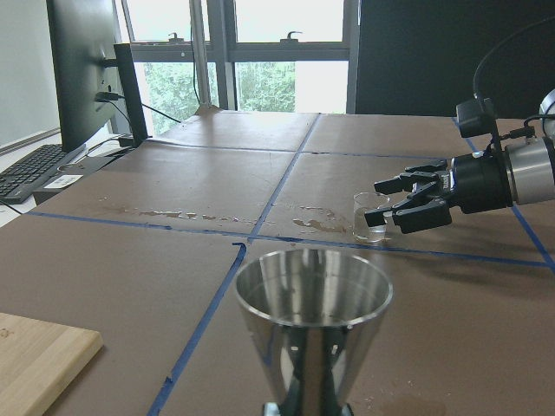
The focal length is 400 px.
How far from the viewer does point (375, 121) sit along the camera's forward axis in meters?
1.185

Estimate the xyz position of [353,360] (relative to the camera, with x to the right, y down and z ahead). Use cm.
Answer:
(3.9, 7.7, 20.7)

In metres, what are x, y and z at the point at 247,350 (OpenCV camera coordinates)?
(-0.030, 0.137, 0.394)

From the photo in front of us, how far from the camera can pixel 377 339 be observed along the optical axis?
1.329ft

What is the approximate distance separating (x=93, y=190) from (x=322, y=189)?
0.431 m

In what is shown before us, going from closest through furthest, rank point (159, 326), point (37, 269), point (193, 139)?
1. point (159, 326)
2. point (37, 269)
3. point (193, 139)

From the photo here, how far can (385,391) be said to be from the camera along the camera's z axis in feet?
1.145

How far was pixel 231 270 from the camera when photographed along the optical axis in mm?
518

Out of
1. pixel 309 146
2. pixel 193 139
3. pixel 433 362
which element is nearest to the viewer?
pixel 433 362

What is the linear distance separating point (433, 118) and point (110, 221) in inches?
38.02

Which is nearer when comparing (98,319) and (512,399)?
(512,399)

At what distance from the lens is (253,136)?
107.0cm

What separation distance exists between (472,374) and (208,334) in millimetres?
253

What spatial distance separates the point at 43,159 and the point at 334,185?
0.900 meters

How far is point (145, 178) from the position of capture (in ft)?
2.667

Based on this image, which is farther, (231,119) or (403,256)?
(231,119)

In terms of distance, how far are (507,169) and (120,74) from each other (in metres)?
0.929

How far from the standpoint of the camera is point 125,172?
839 mm

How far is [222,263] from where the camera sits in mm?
532

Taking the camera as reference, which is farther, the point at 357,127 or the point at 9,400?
the point at 357,127

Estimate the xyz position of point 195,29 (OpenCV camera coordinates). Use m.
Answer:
(-0.247, -0.541, 1.208)

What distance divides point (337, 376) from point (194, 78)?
123.5 centimetres

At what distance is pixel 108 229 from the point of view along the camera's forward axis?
0.621 m
